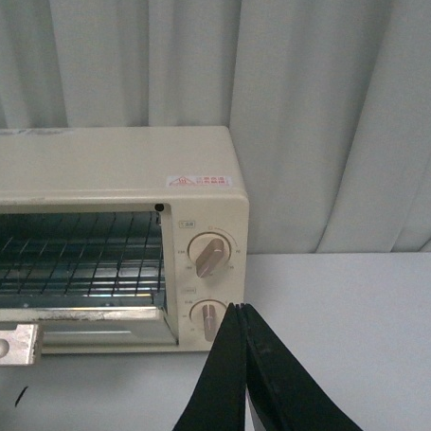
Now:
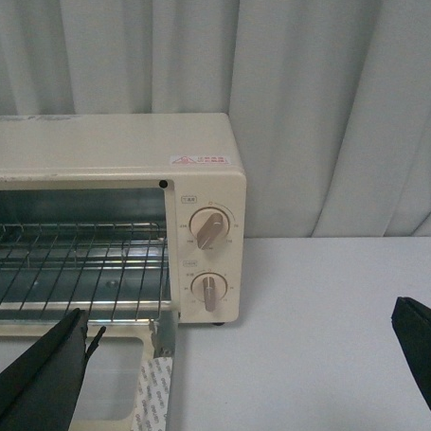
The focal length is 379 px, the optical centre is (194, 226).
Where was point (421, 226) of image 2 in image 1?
[430, 241]
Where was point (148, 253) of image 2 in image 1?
[140, 273]
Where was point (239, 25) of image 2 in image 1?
[240, 33]
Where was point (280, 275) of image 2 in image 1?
[284, 294]
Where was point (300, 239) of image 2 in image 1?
[304, 254]
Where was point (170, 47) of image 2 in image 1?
[168, 57]
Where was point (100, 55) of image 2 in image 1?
[94, 65]
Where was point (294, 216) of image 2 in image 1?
[297, 231]
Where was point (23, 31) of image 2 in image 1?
[11, 40]
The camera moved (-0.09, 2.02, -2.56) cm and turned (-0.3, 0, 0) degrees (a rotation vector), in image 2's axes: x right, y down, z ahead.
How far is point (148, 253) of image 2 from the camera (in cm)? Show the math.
Same point in image 1: (140, 273)
Lens distortion: small
Corrected for the turn = (140, 273) rotated by (0.3, 0, 0) degrees = (140, 271)
Parallax in y = 271 - 253 = 18 px
Pixels from centre = 271 - 226 = 45 px
Depth = (focal length * move down - pixels from centre * move ahead) / parallax = (379 * 2.02 - 45 * (-2.56)) / 18 = (765.58 - (-115.2)) / 18 = 880.78 / 18 = 48.9 cm
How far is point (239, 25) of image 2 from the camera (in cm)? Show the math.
Same point in image 1: (240, 33)
Lens distortion: small
Corrected for the turn = (240, 33) rotated by (0.3, 0, 0) degrees = (240, 30)
Parallax in y = 30 - 25 = 5 px, too small to triangulate
Estimated depth: about 42.7 cm
